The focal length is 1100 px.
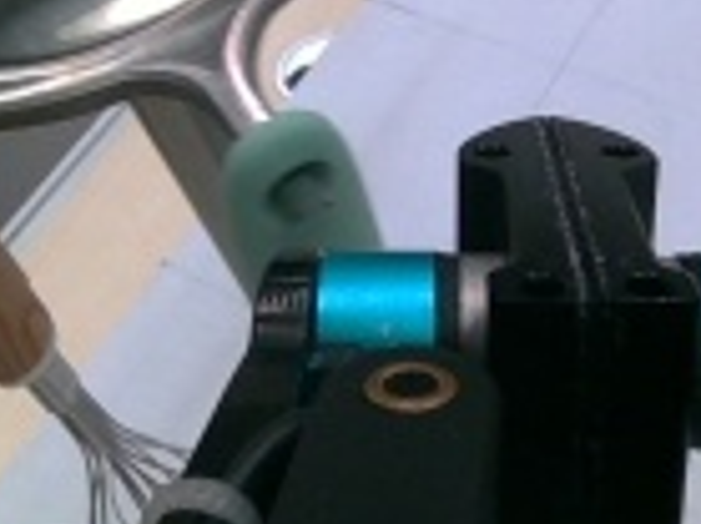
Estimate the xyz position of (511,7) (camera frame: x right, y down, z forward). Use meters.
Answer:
(0.094, -0.148, 0.619)

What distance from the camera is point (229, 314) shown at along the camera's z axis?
555 mm

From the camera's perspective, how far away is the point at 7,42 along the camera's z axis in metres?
0.131

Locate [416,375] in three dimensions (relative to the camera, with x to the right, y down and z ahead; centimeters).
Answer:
(0.4, 0.7, 7.3)

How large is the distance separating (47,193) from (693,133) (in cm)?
99.9

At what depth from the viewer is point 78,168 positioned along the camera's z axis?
1404 mm

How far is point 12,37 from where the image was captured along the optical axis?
5.15 inches

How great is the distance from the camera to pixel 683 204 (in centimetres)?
53.6

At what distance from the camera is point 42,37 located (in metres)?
0.130

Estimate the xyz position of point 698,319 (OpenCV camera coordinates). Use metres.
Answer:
(0.027, 0.004, 0.083)

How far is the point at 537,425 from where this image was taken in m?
0.086

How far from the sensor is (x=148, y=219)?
1.960ft

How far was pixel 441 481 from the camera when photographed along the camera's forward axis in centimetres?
6.3
